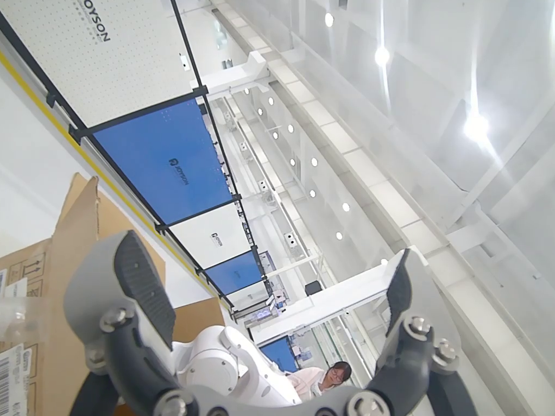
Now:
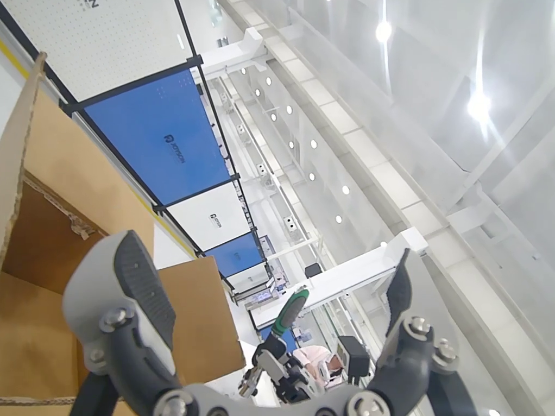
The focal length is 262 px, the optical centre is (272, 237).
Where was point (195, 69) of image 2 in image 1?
[200, 97]
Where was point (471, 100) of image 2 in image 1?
[467, 121]
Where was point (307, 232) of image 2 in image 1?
[307, 248]
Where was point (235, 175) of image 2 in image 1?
[236, 195]
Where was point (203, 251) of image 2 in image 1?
[204, 269]
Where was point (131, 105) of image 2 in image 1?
[138, 130]
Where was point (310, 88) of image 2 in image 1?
[311, 109]
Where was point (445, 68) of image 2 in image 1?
[442, 91]
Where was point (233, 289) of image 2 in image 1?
[232, 307]
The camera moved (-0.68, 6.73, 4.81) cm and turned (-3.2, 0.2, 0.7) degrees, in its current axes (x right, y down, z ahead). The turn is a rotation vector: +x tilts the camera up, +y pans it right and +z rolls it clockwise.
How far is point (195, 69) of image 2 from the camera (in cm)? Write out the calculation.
Same point in image 1: (200, 97)
Lens distortion: small
Without the rotation = (200, 97) rotated by (3.2, -0.2, -0.7) degrees = (195, 78)
Shift in y = 78 − 69 = 9 px, too small to triangulate
Depth ≈ 217.2 cm
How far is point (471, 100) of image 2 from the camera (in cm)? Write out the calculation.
Same point in image 1: (467, 121)
Lens distortion: too large to triangulate
Depth ≈ 679.9 cm
